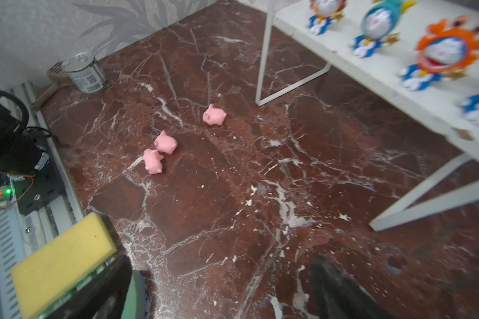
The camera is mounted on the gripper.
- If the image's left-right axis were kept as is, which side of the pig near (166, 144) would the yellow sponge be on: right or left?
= left
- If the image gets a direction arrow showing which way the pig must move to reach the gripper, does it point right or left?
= right
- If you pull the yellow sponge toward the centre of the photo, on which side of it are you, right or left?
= right
